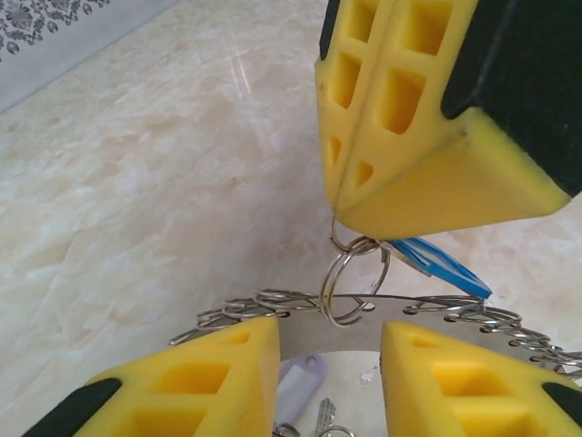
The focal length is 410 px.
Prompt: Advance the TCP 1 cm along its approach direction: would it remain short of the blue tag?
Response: Yes.

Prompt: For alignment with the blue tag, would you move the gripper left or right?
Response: Right.

